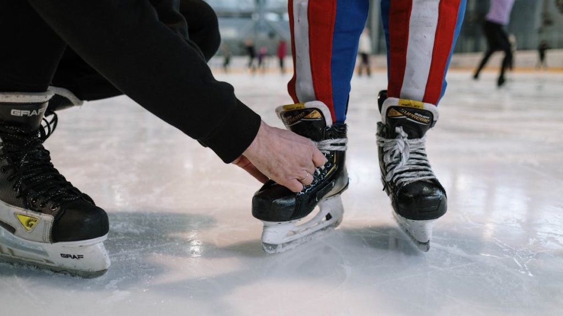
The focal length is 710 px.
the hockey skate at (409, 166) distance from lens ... 42.9 inches
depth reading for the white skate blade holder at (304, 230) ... 43.7 inches
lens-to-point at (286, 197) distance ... 41.1 inches
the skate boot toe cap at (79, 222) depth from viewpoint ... 37.1 inches
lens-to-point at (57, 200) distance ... 37.9 inches
